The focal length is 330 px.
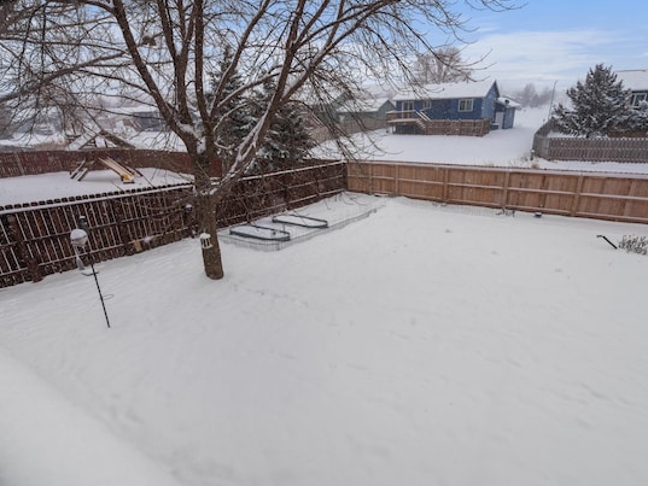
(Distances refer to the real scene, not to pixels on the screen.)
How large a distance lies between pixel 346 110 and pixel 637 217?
30.0 feet

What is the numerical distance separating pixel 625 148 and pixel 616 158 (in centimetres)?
59

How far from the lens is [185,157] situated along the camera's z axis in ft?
61.3

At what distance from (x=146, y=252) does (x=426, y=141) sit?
23.9m

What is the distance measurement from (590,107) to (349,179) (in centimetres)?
1804

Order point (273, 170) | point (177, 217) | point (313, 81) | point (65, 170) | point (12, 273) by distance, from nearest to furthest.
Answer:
point (313, 81) → point (12, 273) → point (177, 217) → point (273, 170) → point (65, 170)

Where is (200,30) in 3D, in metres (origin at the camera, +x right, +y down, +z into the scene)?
(-1.85, -3.24, 5.18)

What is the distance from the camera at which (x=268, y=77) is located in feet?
19.4

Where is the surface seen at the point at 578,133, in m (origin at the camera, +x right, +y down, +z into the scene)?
(16.67, -7.22, 20.62)

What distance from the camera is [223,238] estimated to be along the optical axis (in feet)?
30.7

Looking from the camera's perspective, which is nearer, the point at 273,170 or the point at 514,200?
the point at 514,200

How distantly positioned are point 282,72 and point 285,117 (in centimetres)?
499

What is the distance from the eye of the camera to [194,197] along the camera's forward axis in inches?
245

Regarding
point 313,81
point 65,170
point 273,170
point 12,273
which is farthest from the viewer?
point 65,170

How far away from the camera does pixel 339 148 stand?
611 cm

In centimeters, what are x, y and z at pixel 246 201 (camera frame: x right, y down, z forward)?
(-248, -136, 1103)

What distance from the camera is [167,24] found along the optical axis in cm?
507

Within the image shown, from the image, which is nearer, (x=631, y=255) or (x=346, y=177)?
(x=631, y=255)

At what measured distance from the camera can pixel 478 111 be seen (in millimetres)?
29366

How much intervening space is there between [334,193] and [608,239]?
9.35 m

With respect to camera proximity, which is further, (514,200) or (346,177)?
(346,177)

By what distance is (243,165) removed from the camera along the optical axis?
598 centimetres

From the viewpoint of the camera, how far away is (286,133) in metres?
13.0
